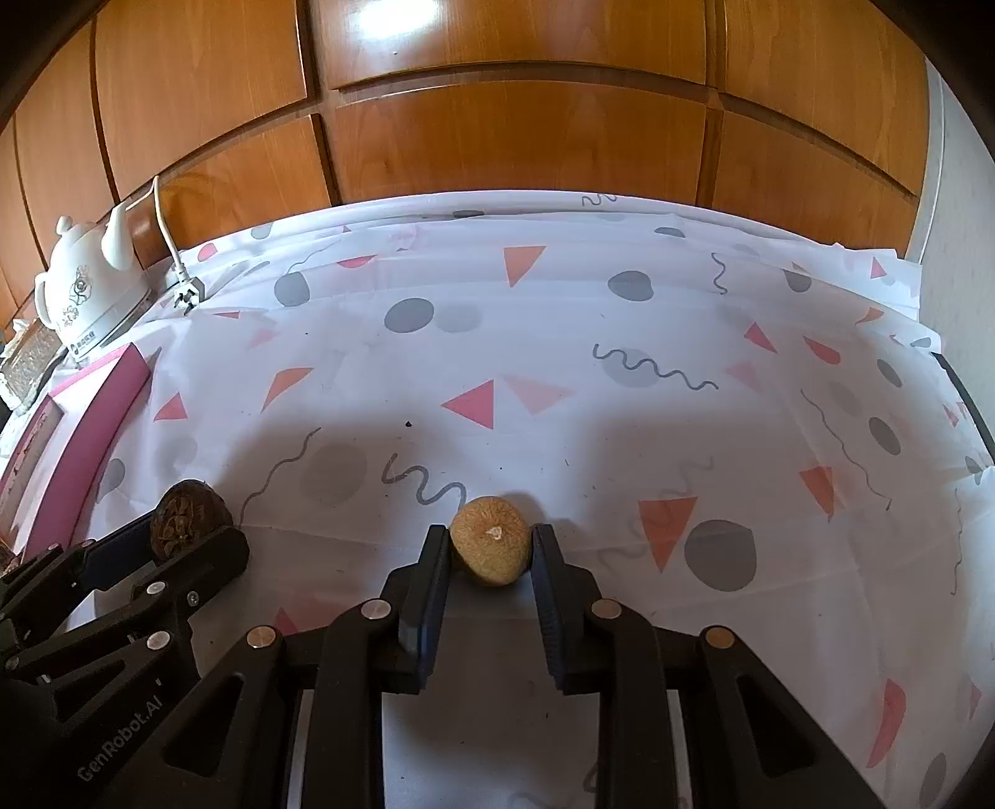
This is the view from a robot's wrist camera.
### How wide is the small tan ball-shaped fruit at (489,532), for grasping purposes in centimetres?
2.2

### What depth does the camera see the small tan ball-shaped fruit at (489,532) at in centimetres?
10.8

